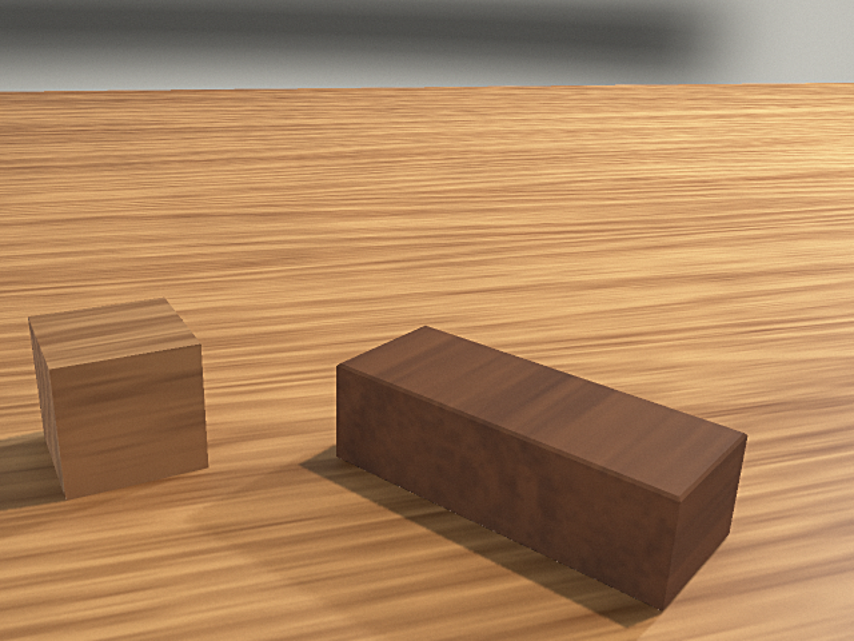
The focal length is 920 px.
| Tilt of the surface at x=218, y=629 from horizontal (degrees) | 0° |
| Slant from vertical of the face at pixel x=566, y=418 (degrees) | 90° |
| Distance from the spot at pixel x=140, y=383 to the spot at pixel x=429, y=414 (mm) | 77 mm |
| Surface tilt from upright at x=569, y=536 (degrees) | 0° |
